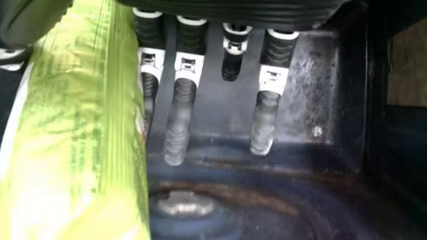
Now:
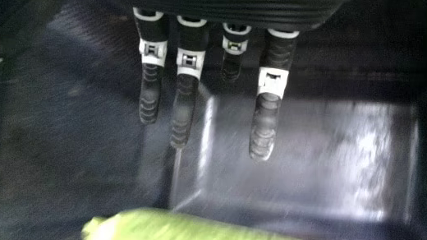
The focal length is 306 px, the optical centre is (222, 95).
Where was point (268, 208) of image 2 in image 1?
[195, 136]
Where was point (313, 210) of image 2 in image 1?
[237, 137]
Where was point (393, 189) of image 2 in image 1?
[315, 114]
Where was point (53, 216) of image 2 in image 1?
out of view
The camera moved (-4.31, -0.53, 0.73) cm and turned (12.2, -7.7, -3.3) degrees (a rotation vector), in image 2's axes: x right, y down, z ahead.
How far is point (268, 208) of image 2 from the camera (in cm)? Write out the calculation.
In image 1: (195, 136)
Lens distortion: too large to triangulate
Estimated depth ≈ 33.4 cm
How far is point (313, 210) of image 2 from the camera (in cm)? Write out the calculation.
In image 1: (237, 137)
Lens distortion: too large to triangulate
Estimated depth ≈ 31.7 cm
